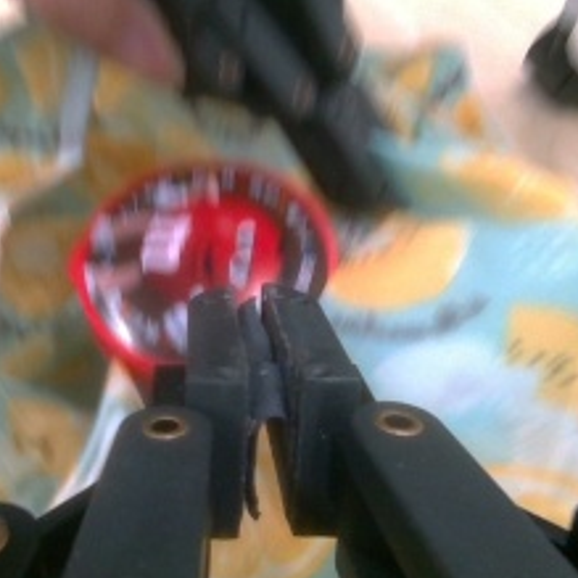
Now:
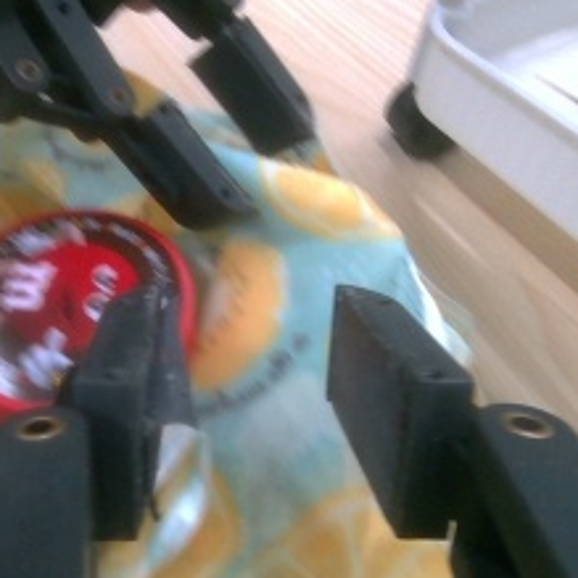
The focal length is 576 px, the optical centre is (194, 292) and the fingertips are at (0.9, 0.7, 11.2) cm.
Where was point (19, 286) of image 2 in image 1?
[158, 242]
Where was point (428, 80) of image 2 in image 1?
out of view
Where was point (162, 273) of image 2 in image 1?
[306, 231]
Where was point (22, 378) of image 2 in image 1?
[163, 339]
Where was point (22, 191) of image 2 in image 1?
[146, 137]
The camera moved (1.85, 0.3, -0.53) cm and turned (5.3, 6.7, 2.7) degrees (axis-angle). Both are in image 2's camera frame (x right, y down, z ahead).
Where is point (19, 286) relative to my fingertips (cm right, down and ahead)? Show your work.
Match in image 1: (158, 242)
Lens distortion: small
Without the rotation = (158, 242) rotated by (-5.3, -6.7, -2.7) degrees = (89, 298)
Disparity in x = 89 − 19 = 70 px
Pixels from centre = 89 − 194 = -105 px
Depth = (focal length × move right − pixels from centre × move ahead) / disparity = (576 × 1.85 − (-105) × (-0.53)) / 70 = (1065.6 − 55.65) / 70 = 1009.95 / 70 = 14.4 cm
Right of the camera = (x − centre x) × depth / focal length = (19 − 194) × 14.4 / 576 = -4.4 cm
Down from the camera = (y − centre y) × depth / focal length = (286 − 292) × 14.4 / 576 = -0.2 cm
From the fingertips = (right, down, depth) − fingertips = (-4.4, -0.2, 14.4) − (0.9, 0.7, 11.2) = (-5.3, -0.9, 3.2) cm
Between the fingers? no
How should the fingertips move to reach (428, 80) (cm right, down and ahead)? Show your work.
Match in image 1: out of view, so can't triangulate
Depth ≈ 23.7 cm
Right of the camera = (x − centre x) × depth / focal length = (428 − 194) × 23.7 / 576 = 9.6 cm
Down from the camera = (y − centre y) × depth / focal length = (80 − 292) × 23.7 / 576 = -8.7 cm
From the fingertips = (right, down, depth) − fingertips = (9.6, -8.7, 23.7) − (0.9, 0.7, 11.2) = (8.7, -9.4, 12.5) cm
Between the fingers? no
